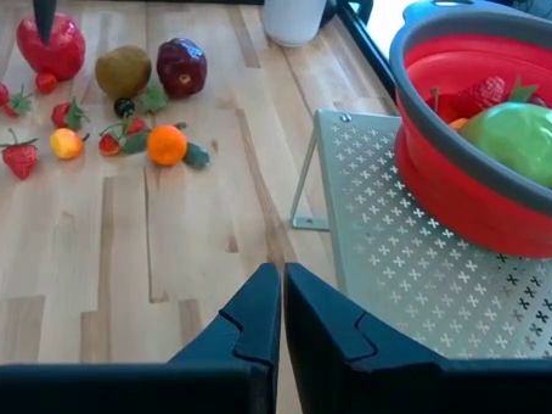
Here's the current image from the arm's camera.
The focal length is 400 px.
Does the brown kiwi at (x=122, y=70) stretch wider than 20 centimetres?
no
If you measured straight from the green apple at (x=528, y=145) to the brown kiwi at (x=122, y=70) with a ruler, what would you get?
42.5 centimetres
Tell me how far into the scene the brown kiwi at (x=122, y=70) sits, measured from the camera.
47.4 centimetres
